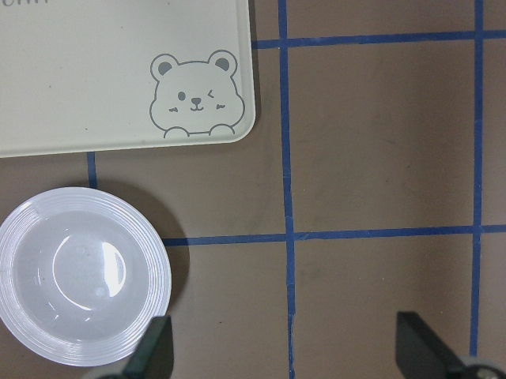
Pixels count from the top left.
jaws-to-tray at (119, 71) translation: Left 18cm / up 17cm / forward 31cm
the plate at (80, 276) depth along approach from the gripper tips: 30cm
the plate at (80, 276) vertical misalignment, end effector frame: Down 9cm
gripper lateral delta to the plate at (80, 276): Left 24cm
